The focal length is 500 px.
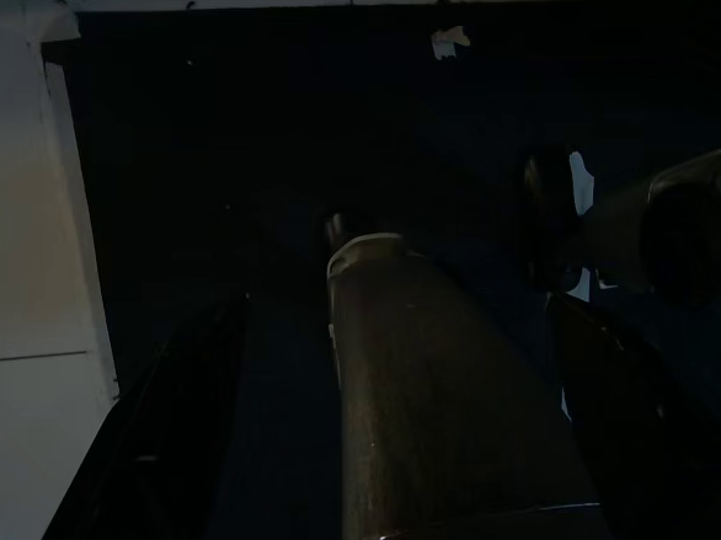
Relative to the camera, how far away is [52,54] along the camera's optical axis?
0.53 m

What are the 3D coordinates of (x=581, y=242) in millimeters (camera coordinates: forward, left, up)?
(506, -226, 28)

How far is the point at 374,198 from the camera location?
22.99 inches

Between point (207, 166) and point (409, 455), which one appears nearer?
point (409, 455)

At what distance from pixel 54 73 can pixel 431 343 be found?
56.1cm

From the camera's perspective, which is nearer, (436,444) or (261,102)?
(436,444)

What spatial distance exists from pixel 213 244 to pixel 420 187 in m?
0.25

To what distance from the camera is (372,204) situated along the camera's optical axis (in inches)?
23.05

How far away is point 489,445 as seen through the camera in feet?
0.38

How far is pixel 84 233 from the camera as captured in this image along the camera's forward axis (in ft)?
1.88

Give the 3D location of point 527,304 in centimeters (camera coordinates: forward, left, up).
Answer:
(62.2, -20.9, -4.3)

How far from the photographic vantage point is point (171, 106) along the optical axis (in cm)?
54.8

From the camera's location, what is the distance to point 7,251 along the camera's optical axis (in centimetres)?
57.2

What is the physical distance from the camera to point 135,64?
536 millimetres

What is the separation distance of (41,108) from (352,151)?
1.110 feet

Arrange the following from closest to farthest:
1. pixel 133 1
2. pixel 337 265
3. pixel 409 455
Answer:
pixel 409 455 < pixel 337 265 < pixel 133 1

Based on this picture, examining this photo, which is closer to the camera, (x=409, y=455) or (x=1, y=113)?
(x=409, y=455)

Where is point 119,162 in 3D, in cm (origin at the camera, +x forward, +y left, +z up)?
(55.6, 26.6, 11.9)

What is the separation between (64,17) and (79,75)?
0.06 m

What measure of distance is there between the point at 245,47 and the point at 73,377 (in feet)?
1.44

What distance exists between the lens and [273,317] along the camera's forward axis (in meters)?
0.61

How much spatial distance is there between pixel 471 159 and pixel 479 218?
71 millimetres

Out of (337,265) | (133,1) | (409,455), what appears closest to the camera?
(409,455)
